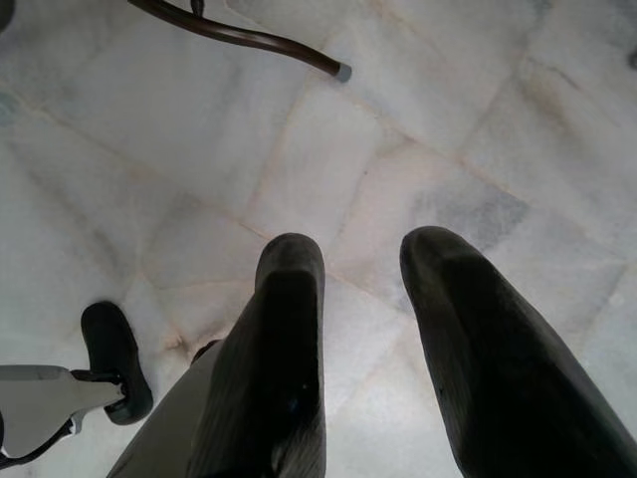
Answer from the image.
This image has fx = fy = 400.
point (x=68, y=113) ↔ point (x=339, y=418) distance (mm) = 669
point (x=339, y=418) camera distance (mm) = 649
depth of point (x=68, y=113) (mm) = 649
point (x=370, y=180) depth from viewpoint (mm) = 646
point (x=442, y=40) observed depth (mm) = 643
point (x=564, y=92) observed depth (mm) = 642
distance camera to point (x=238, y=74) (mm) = 646
